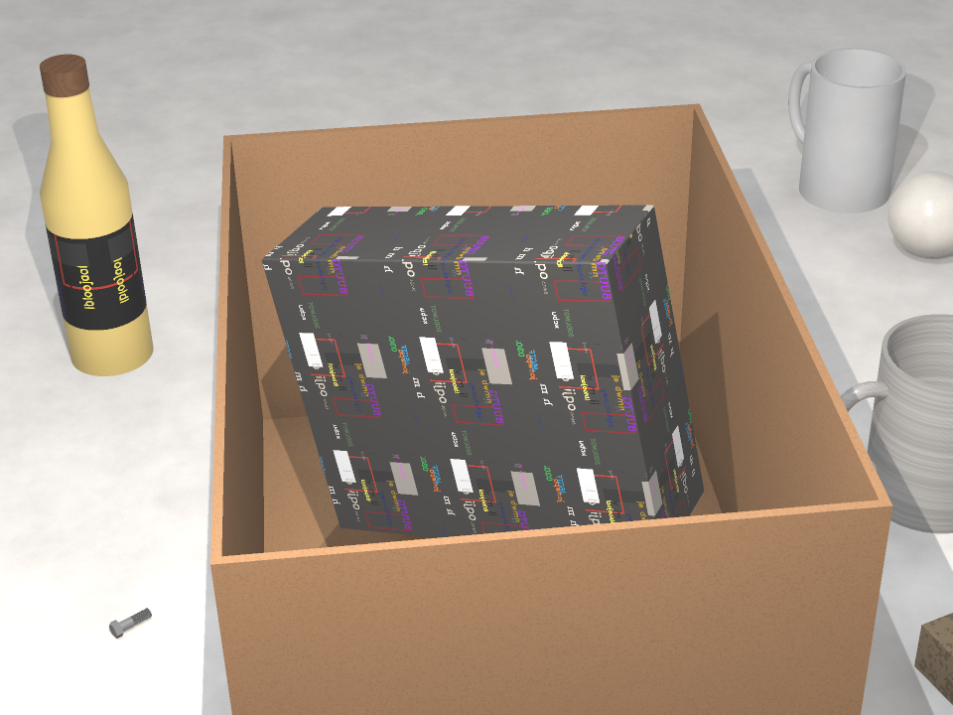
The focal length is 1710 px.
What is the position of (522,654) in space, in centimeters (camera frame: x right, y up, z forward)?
(2.1, -13.6, 78.4)

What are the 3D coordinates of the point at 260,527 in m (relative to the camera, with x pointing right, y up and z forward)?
(-0.132, -0.104, 1.048)

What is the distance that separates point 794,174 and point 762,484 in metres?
0.546

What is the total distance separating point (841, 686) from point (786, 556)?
0.305 feet

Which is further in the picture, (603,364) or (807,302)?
(807,302)

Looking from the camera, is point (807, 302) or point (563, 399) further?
point (807, 302)

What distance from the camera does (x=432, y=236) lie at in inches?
32.78

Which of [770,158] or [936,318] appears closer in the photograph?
[936,318]

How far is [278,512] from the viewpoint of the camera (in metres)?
1.098

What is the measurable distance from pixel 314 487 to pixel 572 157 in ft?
0.892

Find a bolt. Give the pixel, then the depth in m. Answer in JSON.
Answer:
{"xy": [128, 623], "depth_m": 1.012}

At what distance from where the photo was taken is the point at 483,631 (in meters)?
0.773

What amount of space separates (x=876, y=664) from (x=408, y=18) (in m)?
0.970

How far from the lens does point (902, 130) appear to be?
1519 millimetres

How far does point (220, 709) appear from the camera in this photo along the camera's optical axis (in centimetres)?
96.3

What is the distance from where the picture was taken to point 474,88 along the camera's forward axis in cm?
160.5

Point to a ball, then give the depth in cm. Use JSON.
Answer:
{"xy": [923, 214], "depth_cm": 130.2}

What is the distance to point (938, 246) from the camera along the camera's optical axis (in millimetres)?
1311

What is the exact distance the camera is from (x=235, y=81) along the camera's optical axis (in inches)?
64.09
